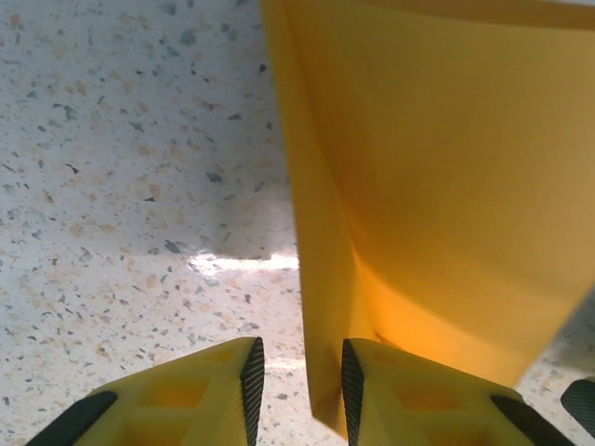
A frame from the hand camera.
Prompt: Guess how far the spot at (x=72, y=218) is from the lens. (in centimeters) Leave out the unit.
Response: 10.6

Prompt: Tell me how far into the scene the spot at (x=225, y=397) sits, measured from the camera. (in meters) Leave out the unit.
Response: 0.062

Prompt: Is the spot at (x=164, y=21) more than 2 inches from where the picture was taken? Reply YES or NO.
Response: YES

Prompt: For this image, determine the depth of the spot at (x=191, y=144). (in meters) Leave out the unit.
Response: 0.098

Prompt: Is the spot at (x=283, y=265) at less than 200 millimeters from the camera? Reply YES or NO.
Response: YES

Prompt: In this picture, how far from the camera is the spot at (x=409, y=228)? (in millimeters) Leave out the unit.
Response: 108

